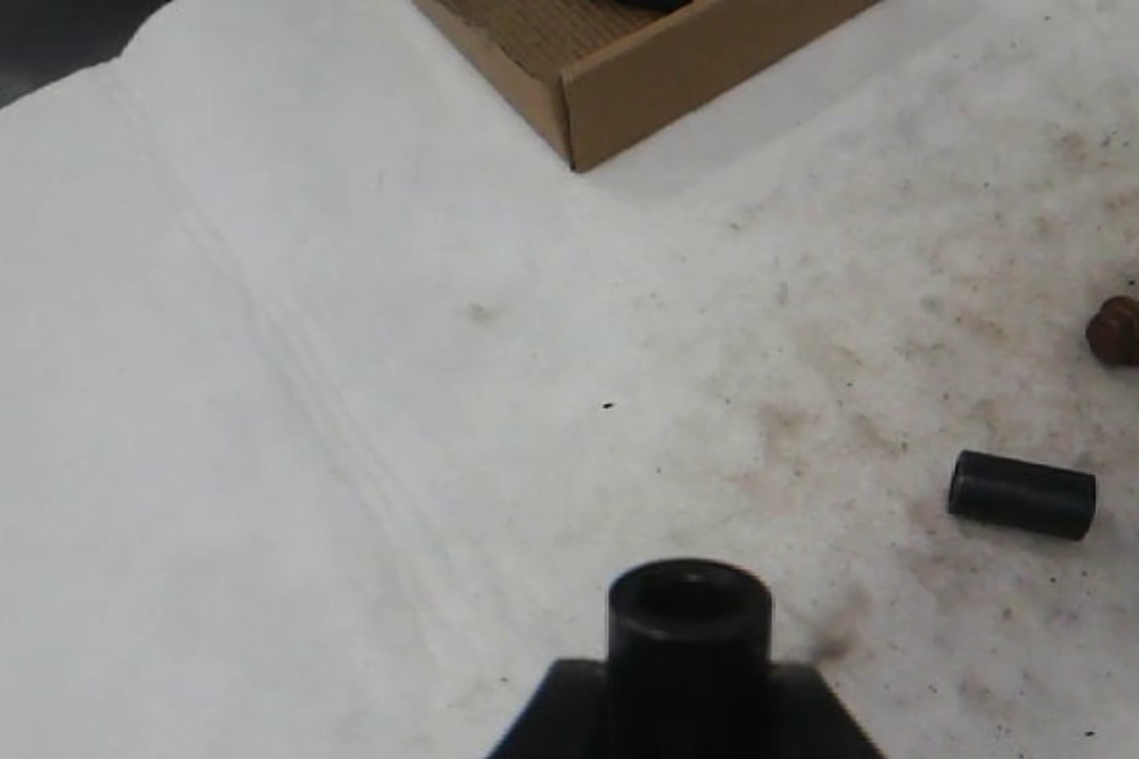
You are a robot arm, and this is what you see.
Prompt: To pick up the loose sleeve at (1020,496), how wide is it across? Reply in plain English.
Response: Around 1.7 cm across.

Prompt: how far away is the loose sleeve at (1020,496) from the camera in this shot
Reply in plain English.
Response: It's 26.1 cm away.

